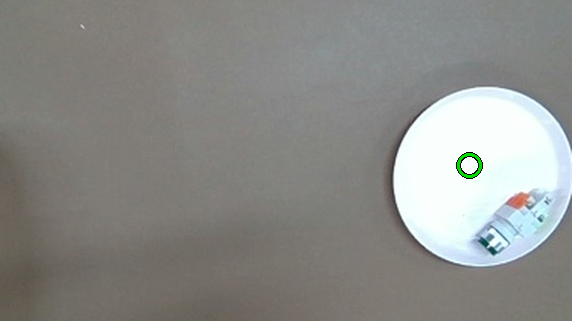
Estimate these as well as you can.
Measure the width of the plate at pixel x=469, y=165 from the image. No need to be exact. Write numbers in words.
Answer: Nineteen centimetres.
